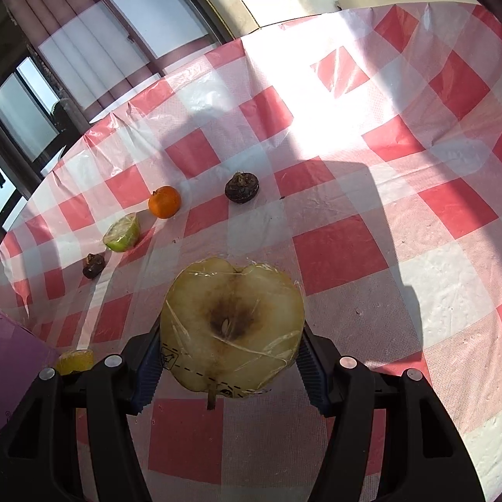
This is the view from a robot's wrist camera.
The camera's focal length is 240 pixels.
Question: Loading items starting from the right side of the image, is the small dark brown fruit at (241, 189) loaded before or after the small orange fruit at (163, 202)?
Answer: Before.

Question: Which side of the small orange fruit at (163, 202), left or right in the camera view, faces away from the small dark brown fruit at (241, 189)?
Answer: Left.

